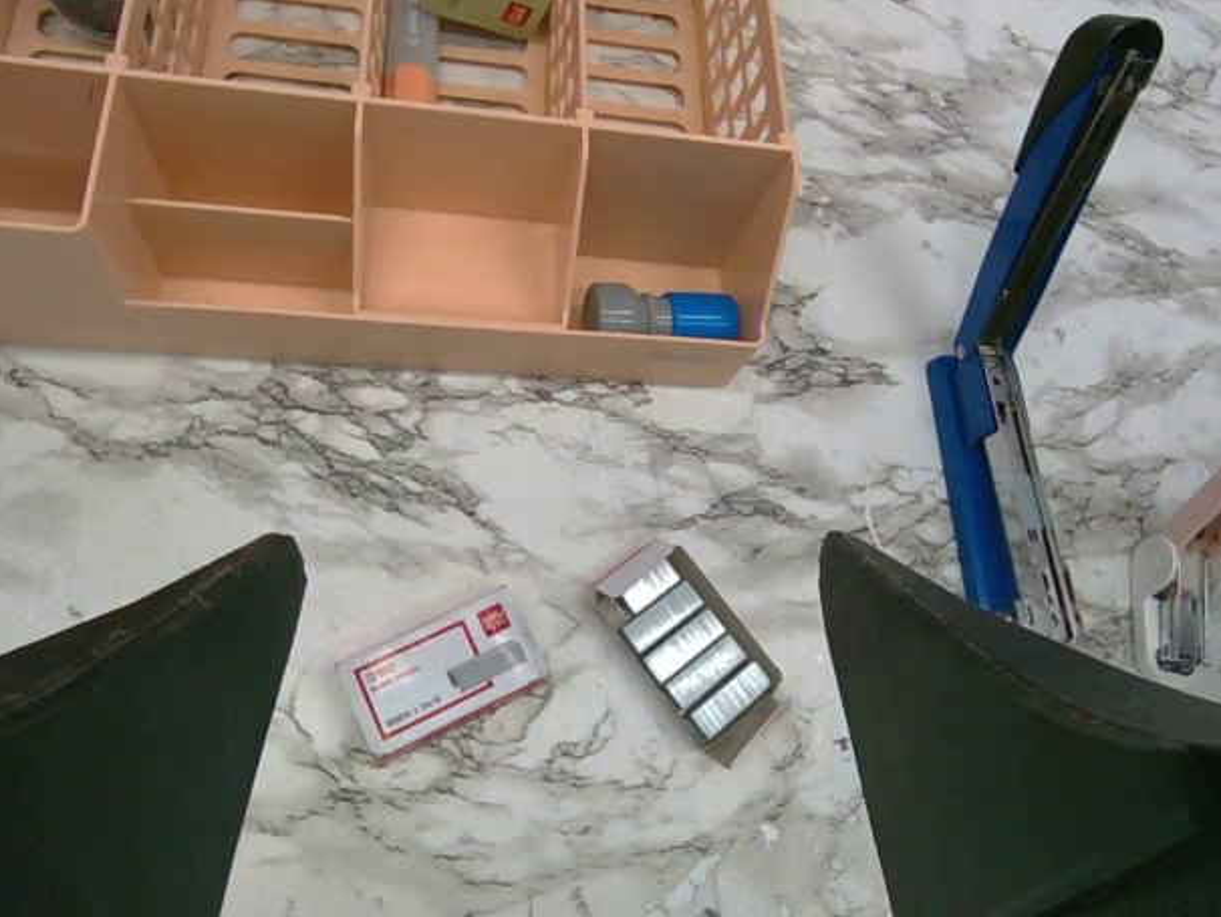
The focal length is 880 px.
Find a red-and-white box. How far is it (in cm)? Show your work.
Pixel: (458, 666)
Endpoints: (356, 714), (528, 635)
Size in the image = sqrt((528 - 356)^2 + (714 - 635)^2) = 189 px
True size: about 6.6 cm
Depth = focal length * true size / size in the image = 880 * 6.6 / 189 = 30.7 cm
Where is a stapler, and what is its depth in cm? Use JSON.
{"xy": [1105, 65], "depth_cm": 32.1}
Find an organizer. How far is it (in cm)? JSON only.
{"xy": [97, 196], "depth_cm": 27.5}
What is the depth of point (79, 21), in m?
0.369
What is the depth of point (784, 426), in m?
0.394
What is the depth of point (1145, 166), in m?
0.501
